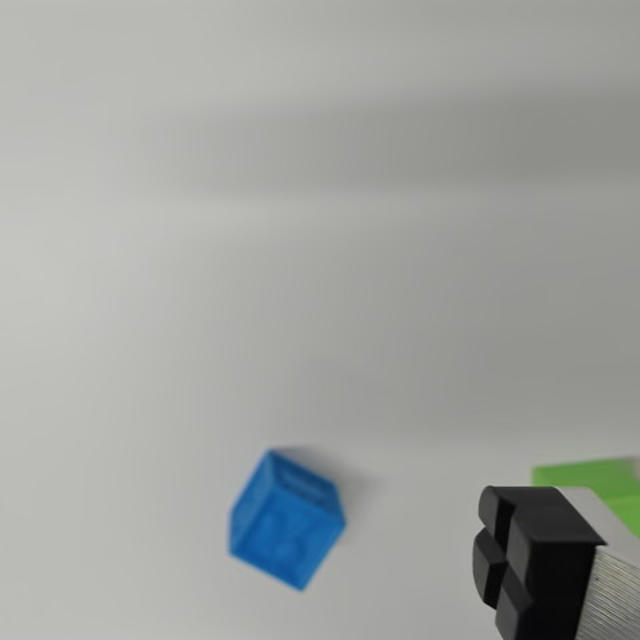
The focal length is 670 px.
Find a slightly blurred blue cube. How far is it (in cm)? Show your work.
Location: (286, 519)
Endpoints: (258, 568), (315, 471)
Apparent size = √((315 - 258)² + (568 - 471)²) = 113 px
Actual size ≈ 7.2 cm
Depth = focal length × actual size / apparent size = 670 × 7.2 / 113 = 42.7 cm
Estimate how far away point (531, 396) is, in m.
0.44
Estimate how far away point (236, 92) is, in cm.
40.9
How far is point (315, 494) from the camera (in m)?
0.43
